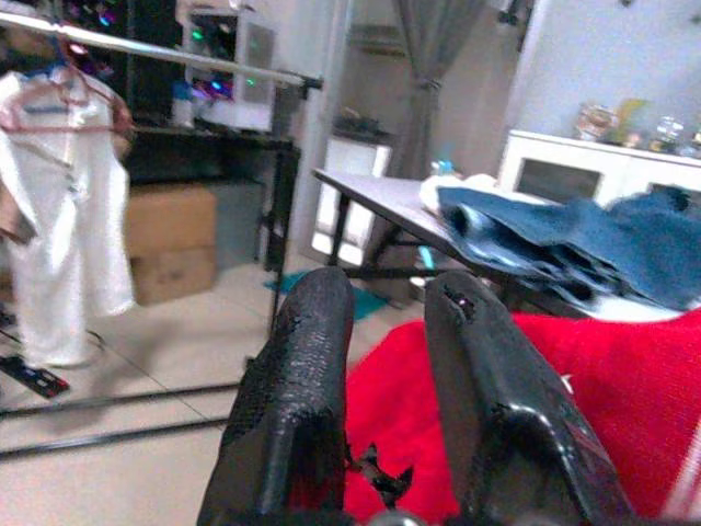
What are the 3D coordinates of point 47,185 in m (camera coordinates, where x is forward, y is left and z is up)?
(0.848, 0.586, 0.151)

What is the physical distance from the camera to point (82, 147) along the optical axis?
886 mm

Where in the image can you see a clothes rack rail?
[164, 49]

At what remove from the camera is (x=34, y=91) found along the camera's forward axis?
79.1 cm

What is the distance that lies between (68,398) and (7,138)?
745 millimetres

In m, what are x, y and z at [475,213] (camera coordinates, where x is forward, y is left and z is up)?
(0.544, -0.149, 0.063)

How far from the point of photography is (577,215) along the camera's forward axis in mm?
535

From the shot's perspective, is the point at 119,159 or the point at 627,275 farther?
the point at 119,159

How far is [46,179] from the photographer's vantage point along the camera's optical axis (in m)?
0.84

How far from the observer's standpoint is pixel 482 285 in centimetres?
8.8

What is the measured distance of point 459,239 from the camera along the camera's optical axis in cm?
55.4

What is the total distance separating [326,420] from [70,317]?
106.7 cm

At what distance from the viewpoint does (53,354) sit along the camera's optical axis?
937 mm

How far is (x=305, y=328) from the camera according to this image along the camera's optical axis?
0.230ft

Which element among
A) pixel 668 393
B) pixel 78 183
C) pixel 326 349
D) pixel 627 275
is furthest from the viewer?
pixel 78 183

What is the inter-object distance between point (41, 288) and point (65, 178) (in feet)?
0.74

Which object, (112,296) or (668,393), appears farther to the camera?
(112,296)

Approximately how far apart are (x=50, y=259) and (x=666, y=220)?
1.03 m
